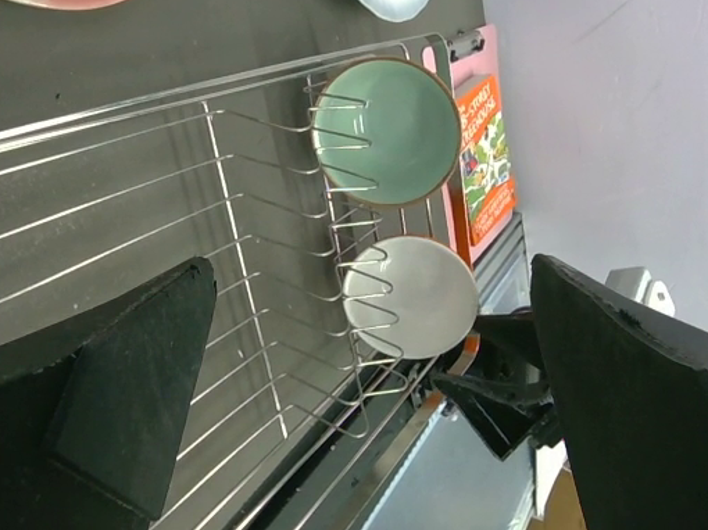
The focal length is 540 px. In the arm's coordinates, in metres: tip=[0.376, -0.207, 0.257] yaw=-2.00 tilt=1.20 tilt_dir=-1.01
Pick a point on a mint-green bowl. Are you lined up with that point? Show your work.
Mint-green bowl: at (389, 132)
Spot straight below the gripper: (13, 240)
Error right in the picture ≈ 0.238 m
Error up in the picture ≈ 0.078 m
Picture right, in the arm's axes = (cos(yaw), sin(yaw)) = (cos(-2.00), sin(-2.00)) = (-0.416, -0.909)
Picture up, in the arm's axes = (-sin(yaw), cos(yaw)) = (0.909, -0.416)
Move = error right · picture right + error up · picture up = 0.238 · (-0.416, -0.909) + 0.078 · (0.909, -0.416) = (-0.028, -0.249) m
Goal = tip + move = (0.376, -0.207) + (-0.028, -0.249) = (0.348, -0.456) m
Length of the move = √((-0.028)² + (-0.249)²) = 0.251 m
Lined up (within 0.02 m)? 0.251 ≥ 0.02, so no
